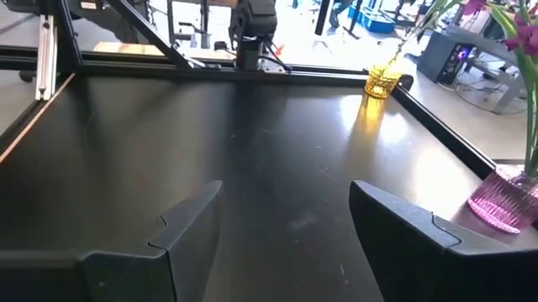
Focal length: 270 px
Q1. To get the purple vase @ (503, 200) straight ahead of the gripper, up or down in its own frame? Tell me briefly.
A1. It's down in the gripper's frame.

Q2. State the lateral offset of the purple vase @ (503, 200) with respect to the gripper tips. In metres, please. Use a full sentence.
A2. To be in line with the purple vase @ (503, 200), the fingertips should slide 0.298 m to the right.

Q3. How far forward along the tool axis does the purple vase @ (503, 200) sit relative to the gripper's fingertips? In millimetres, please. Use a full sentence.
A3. To be level with the purple vase @ (503, 200), the gripper must still advance 212 mm.

